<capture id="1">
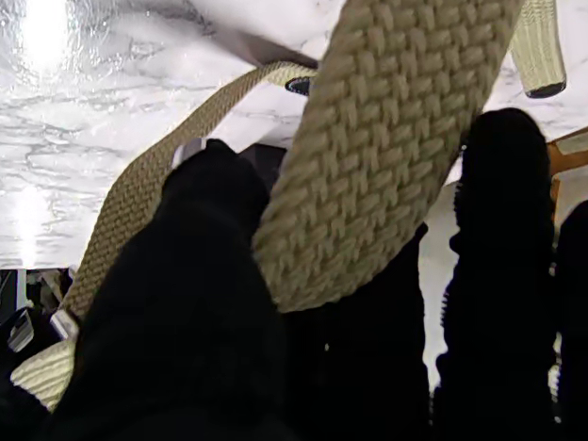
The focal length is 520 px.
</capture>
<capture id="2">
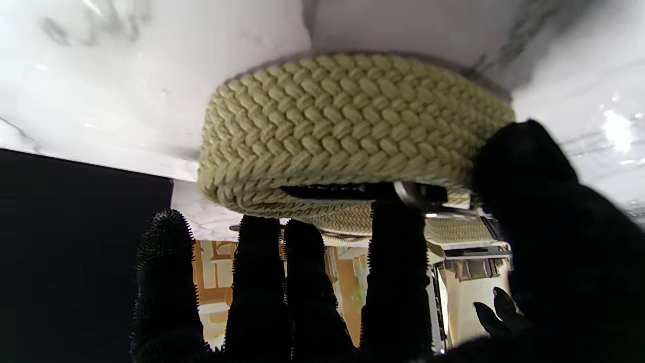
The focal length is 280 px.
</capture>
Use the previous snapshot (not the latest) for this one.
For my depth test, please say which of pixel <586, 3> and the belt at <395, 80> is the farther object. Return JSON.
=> {"value": "pixel <586, 3>"}
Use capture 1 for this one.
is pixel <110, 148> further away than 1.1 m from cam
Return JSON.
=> {"value": false}
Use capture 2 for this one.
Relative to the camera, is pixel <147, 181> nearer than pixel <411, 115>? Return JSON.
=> {"value": false}
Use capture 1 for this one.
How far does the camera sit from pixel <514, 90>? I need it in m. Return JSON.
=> {"value_m": 0.407}
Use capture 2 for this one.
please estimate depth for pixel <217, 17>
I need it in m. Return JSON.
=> {"value_m": 0.064}
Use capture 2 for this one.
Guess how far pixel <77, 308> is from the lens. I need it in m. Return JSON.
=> {"value_m": 0.125}
